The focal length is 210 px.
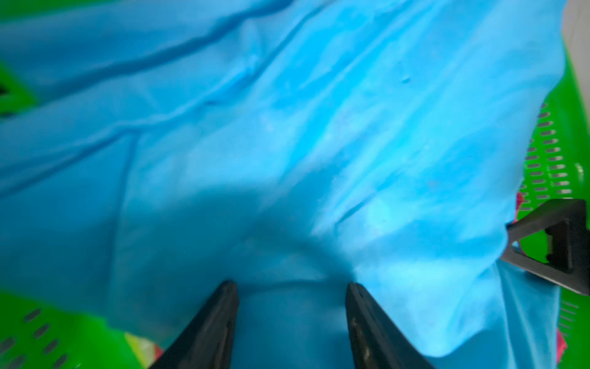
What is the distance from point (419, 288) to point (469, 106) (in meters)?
0.09

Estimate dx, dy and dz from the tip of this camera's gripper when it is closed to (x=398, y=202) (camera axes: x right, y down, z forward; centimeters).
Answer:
(4.9, -4.1, 0.2)

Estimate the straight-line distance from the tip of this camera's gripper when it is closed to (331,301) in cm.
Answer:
1.9

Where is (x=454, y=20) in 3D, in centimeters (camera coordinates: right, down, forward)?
(6.5, -6.1, 8.3)

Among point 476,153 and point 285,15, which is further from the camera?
point 476,153

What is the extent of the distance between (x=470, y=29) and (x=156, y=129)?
0.428ft

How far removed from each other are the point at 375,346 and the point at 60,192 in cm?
11.6

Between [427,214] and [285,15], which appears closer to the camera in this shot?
[285,15]

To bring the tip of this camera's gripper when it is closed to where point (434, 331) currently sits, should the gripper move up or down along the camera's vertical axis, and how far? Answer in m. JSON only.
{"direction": "down", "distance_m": 0.024}

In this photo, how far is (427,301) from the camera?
0.356 feet

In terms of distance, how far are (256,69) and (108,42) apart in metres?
0.05

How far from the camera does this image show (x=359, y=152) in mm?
88

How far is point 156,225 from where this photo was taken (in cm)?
8.0

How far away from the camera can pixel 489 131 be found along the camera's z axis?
0.10m

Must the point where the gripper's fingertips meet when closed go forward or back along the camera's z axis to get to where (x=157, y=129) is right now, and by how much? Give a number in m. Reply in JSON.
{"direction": "back", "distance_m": 0.020}

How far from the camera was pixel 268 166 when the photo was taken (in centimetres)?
8.4

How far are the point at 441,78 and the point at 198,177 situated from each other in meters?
0.11

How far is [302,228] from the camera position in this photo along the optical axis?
3.57 inches

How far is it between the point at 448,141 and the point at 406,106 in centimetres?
2.8

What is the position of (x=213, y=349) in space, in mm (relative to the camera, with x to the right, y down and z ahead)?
(-28, 56, 73)

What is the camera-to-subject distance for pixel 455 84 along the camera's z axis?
9.1 cm

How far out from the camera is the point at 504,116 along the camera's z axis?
9.7 cm

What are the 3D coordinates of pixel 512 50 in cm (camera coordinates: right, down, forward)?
(9.8, -5.4, 9.1)

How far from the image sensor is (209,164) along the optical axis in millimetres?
80

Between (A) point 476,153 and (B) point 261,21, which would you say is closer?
(B) point 261,21
